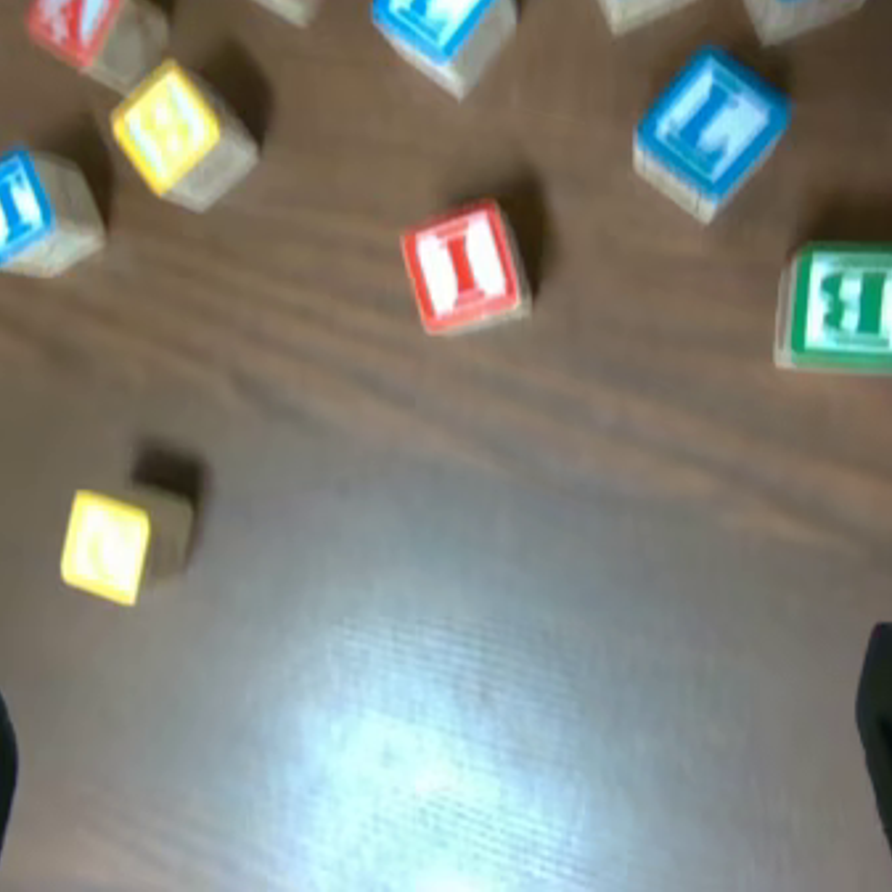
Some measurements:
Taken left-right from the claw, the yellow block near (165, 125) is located 79 mm left.
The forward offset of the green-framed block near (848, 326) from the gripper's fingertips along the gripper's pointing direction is 142 mm.
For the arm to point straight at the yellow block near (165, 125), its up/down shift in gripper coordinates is 40 mm up.
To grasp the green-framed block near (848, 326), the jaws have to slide right.
